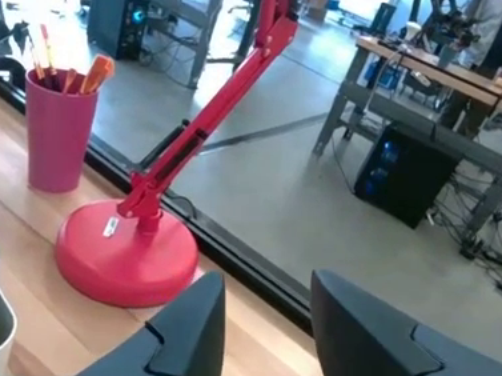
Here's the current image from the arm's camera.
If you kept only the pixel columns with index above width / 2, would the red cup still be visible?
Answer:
no
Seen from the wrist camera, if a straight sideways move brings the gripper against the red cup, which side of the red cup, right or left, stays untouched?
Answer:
left
